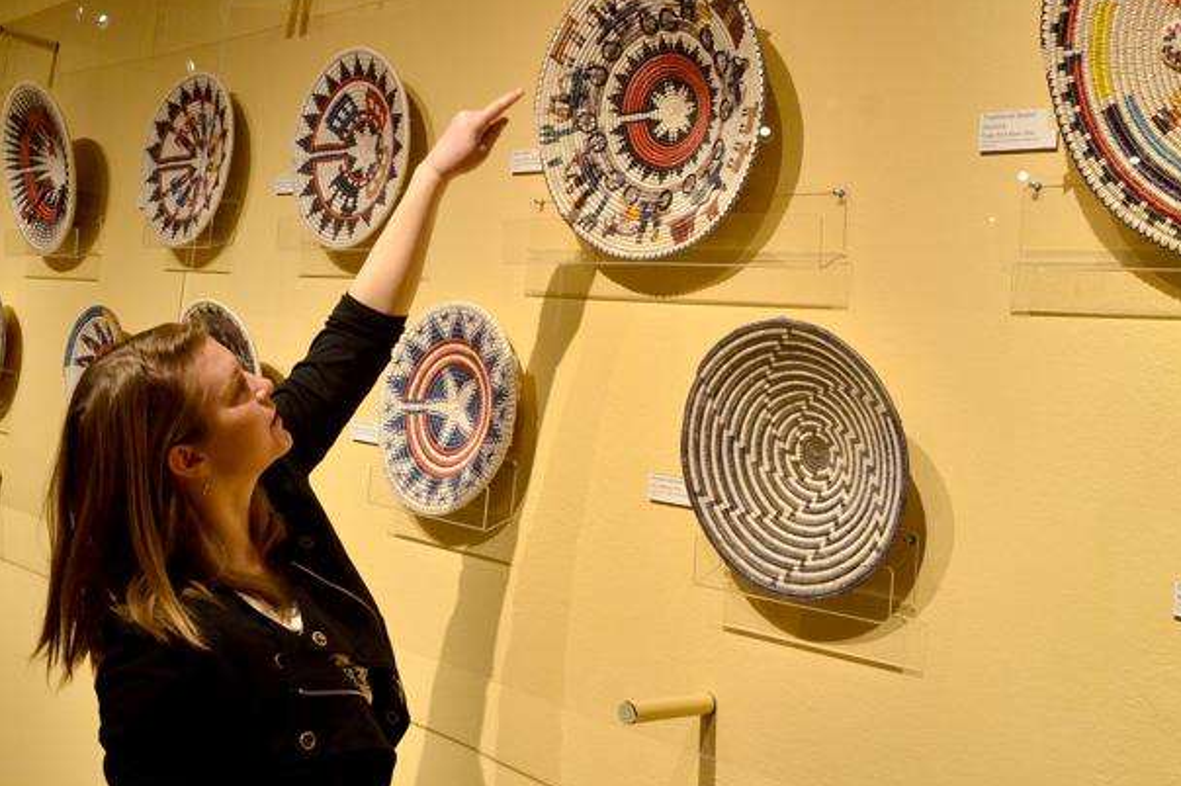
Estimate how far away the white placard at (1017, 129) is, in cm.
172.9
